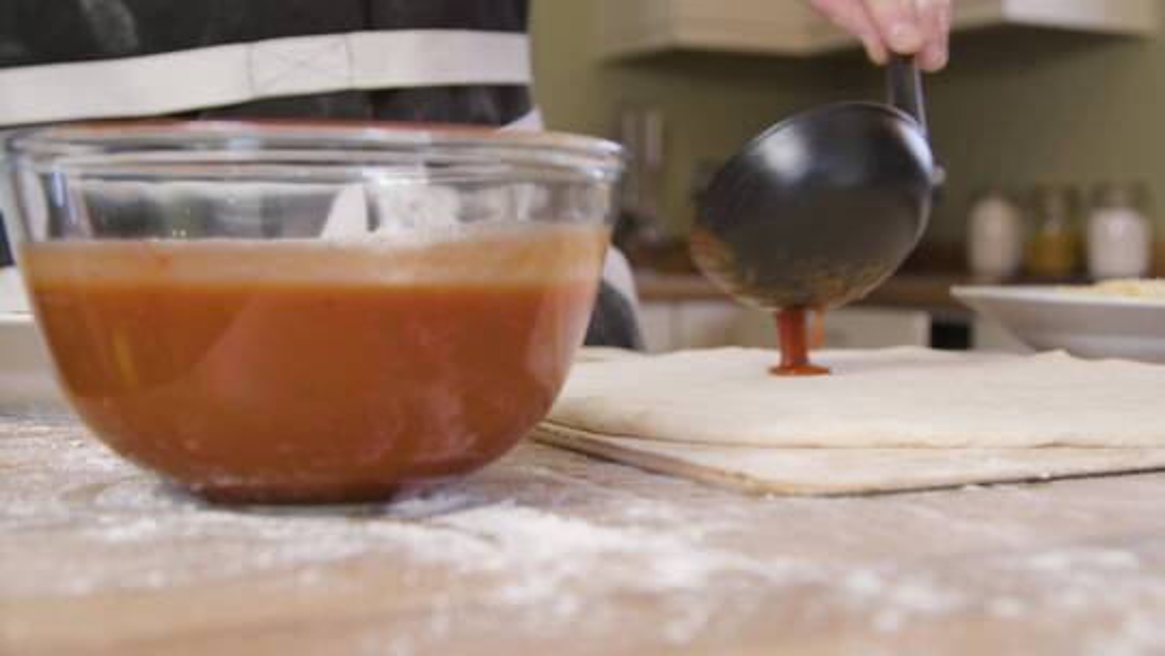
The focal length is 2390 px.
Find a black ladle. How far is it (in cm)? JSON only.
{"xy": [823, 201], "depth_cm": 87.8}
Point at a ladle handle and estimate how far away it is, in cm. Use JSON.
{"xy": [907, 87], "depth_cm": 97.6}
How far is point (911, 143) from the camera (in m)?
0.899
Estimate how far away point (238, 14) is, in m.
1.176
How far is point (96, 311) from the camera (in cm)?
69.0
